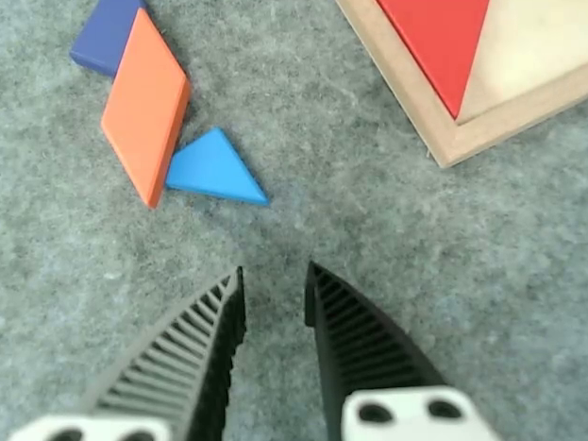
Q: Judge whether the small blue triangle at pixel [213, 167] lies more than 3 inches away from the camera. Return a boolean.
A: true
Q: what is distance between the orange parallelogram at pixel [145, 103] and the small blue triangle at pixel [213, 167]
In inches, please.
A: 1.2
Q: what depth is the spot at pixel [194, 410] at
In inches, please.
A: 3.0
